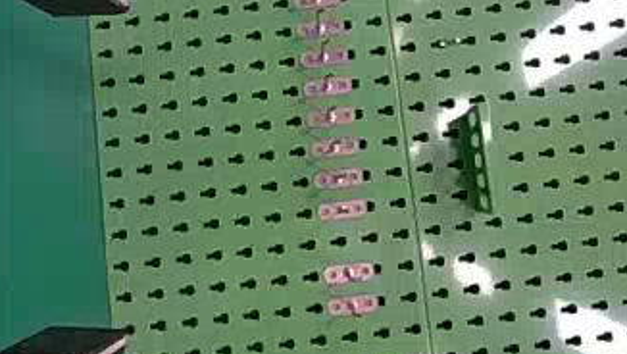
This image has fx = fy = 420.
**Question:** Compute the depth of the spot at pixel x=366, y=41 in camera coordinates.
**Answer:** 67.7 centimetres

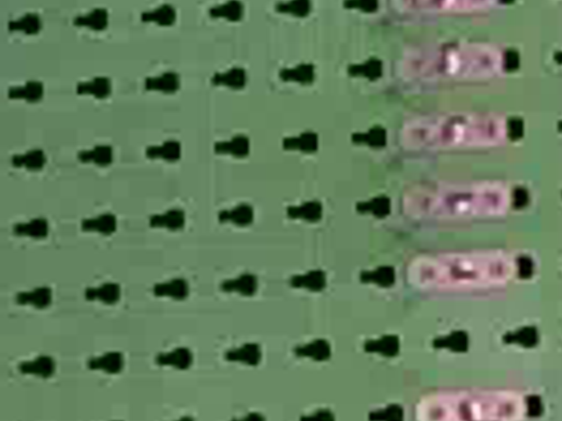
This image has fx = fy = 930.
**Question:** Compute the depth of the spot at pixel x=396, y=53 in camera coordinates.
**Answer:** 67.3 centimetres

